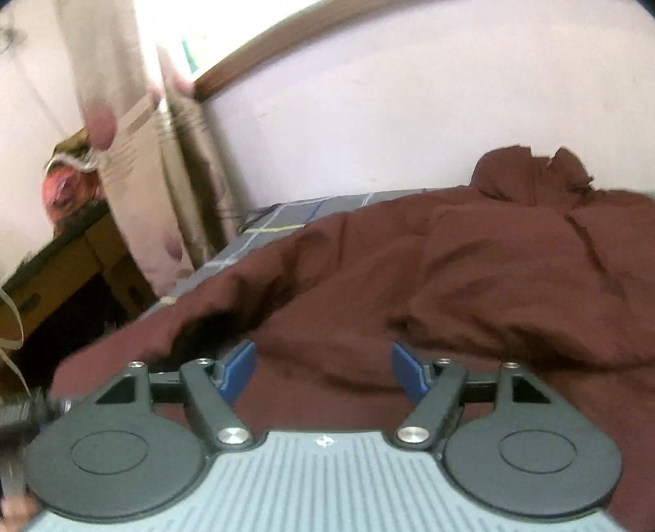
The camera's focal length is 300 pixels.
1. Can you tell how far the hood located at (532, 172) is from the camera?
Approximately 34.5 centimeters
2. Depth-wise, the patterned beige curtain located at (156, 184) or the pale pink wall located at (389, 102): which comes first?
The pale pink wall
3. Of the spot at pixel (455, 200) and the spot at pixel (275, 347), which has the smaller depth?
The spot at pixel (275, 347)
4. what is distance of the spot at pixel (446, 318) to the camera
Approximately 20.8 centimeters
5. Which is at a greater distance from the camera, the spot at pixel (382, 53) or the spot at pixel (346, 304)?
The spot at pixel (382, 53)
6. Check if the spot at pixel (137, 294) is closer to camera than the spot at pixel (104, 76).
Nope
7. Using depth, how far is the hood located at (532, 172) from the spot at pixel (346, 304)?
Approximately 33.2 centimeters
